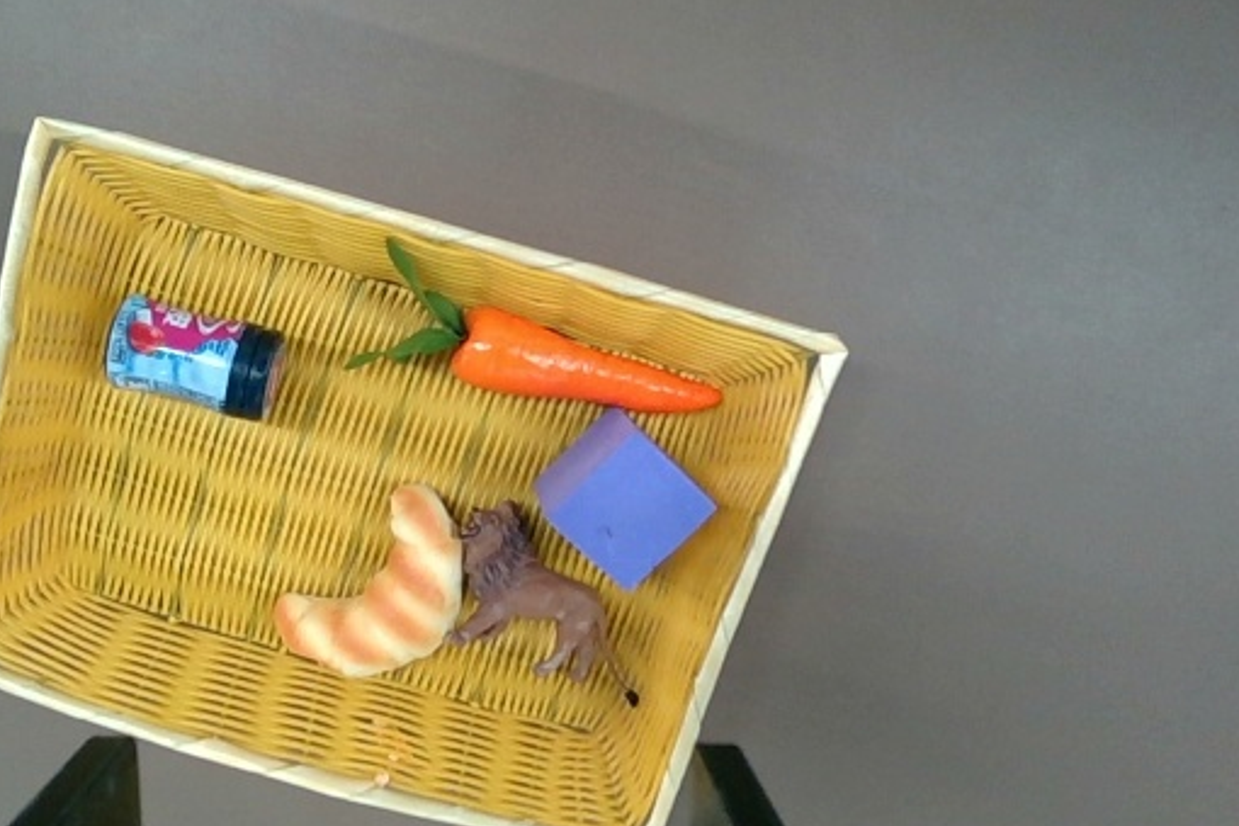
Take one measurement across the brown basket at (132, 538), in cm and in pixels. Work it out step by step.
True span ≈ 28.6 cm
Edge pixels: (288, 778), (442, 226)
Span in pixels = √((442 − 288)² + (778 − 226)²) = 573 px
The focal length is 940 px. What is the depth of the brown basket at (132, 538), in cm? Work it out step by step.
Distance from the camera = focal length × true span ÷ span in pixels = 940 × 28.6 ÷ 573 = 46.9 cm
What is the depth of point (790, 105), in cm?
48.3
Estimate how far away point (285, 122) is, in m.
0.484
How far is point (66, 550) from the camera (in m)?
0.520
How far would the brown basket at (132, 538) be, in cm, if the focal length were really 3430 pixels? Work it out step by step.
Distance from the camera = focal length × true span ÷ span in pixels = 3430 × 28.6 ÷ 573 = 171.2 cm
